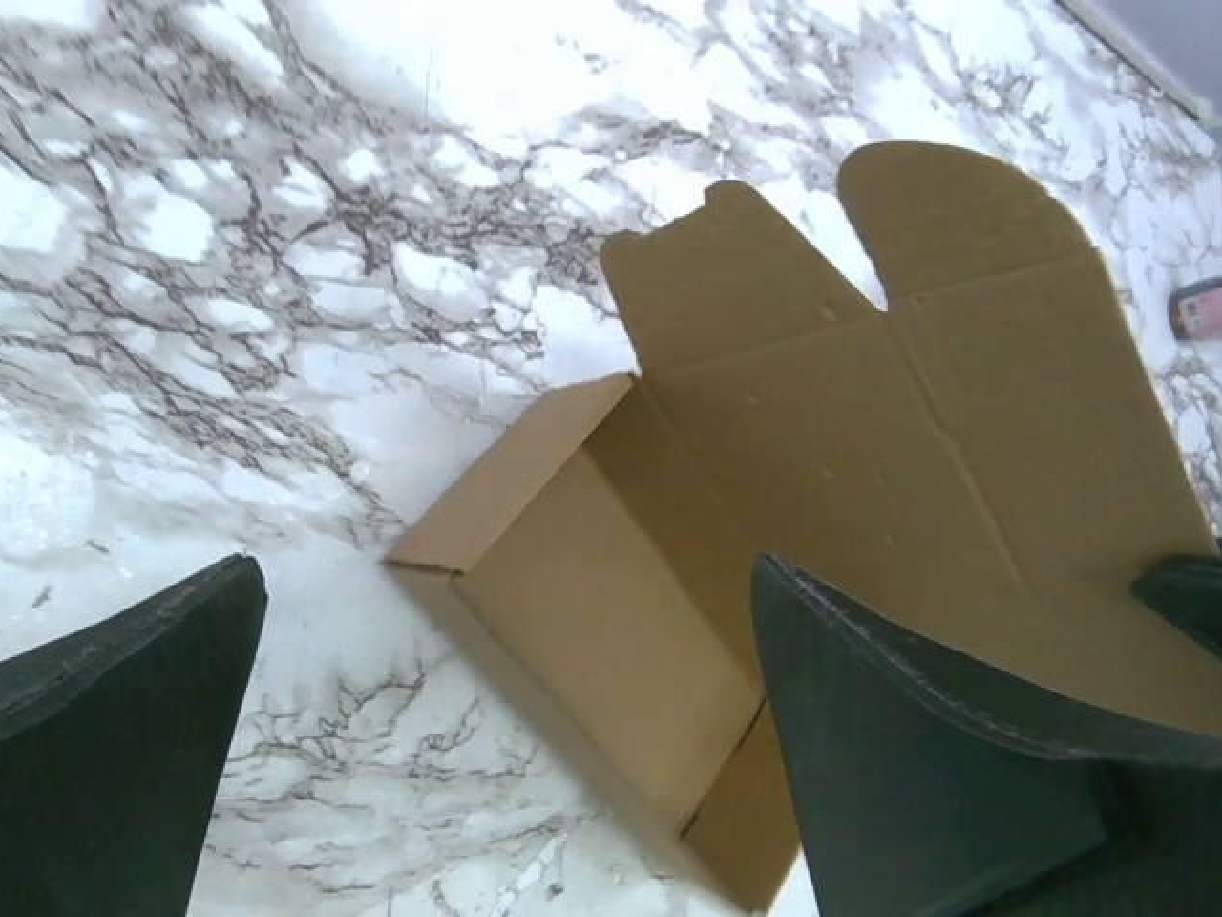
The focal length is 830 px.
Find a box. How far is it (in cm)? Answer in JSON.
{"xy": [927, 447], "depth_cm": 21.6}
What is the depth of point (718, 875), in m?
0.317
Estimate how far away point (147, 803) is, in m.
0.105
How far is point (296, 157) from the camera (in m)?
0.278
